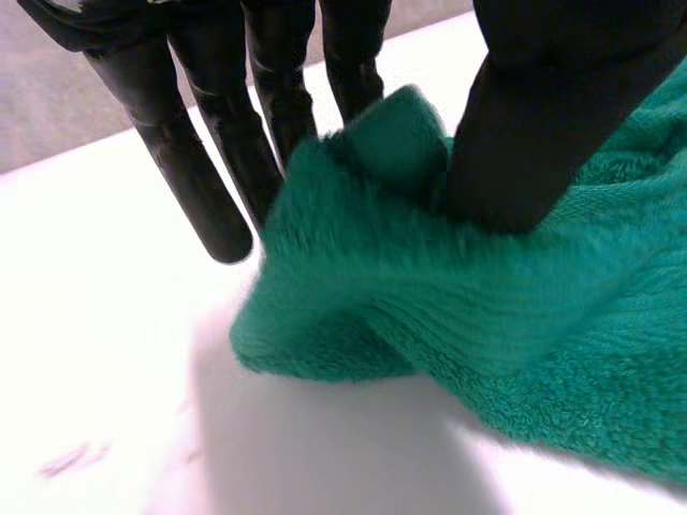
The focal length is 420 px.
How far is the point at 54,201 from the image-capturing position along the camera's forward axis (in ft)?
1.366

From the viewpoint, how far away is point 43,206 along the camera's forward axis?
16.29 inches

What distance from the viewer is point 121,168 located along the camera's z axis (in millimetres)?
444

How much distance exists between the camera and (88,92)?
579mm

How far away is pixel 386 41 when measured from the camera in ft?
2.140

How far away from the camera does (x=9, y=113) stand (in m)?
0.563

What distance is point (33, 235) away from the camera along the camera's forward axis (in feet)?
1.158

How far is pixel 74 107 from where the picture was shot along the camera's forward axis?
58.3 cm

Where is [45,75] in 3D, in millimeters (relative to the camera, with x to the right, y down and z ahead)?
(-397, -247, 555)

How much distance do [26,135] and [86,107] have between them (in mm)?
90

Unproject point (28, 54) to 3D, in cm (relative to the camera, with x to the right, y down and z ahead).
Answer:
(-40.7, -26.7, 53.9)

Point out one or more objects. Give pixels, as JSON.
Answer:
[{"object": "towel", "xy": [536, 323]}]
